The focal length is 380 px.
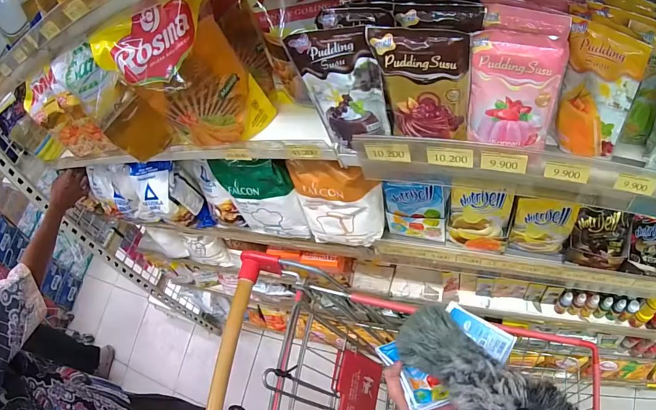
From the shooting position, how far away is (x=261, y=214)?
2.198ft

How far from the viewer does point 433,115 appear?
374 mm

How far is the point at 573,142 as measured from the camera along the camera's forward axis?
1.206 ft

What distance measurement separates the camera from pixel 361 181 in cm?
56.1

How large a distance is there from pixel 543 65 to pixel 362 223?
0.389 m

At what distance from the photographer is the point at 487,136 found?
370 millimetres

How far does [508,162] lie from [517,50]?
137 millimetres

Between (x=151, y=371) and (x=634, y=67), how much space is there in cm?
226.6

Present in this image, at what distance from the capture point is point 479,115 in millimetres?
357

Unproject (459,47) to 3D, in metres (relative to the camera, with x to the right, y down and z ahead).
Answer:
(0.108, -0.144, 0.303)

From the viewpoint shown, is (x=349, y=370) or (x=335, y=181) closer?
(x=335, y=181)

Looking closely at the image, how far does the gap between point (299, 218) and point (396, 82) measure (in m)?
0.349

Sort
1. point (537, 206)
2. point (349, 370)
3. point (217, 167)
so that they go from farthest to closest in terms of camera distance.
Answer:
point (349, 370) → point (217, 167) → point (537, 206)

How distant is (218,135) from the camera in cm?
51.0

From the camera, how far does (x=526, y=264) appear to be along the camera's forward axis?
554 mm

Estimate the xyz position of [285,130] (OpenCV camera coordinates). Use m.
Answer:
(-0.064, -0.108, 0.544)

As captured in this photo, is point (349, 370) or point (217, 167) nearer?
point (217, 167)

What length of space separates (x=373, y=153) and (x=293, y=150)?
125 millimetres

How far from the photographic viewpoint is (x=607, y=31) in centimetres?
26.0

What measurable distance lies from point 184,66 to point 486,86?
350mm

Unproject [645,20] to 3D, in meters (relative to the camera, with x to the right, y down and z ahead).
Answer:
(0.320, -0.224, 0.268)

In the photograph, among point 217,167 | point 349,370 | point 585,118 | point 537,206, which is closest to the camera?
point 585,118
